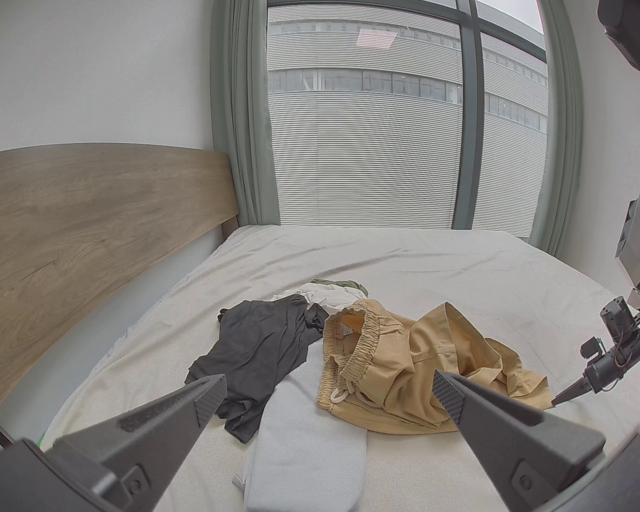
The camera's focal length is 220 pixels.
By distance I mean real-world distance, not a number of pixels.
Between the spot at pixel (x=420, y=409) and the spot at pixel (x=349, y=218), the distance is 1.37 metres.
The distance separating the spot at pixel (x=219, y=122) and the spot at pixel (x=401, y=197) is roughly 1.29 metres.
The straight-line distance between the spot at pixel (x=406, y=332) and the spot at pixel (x=462, y=114) is 1.74 metres.
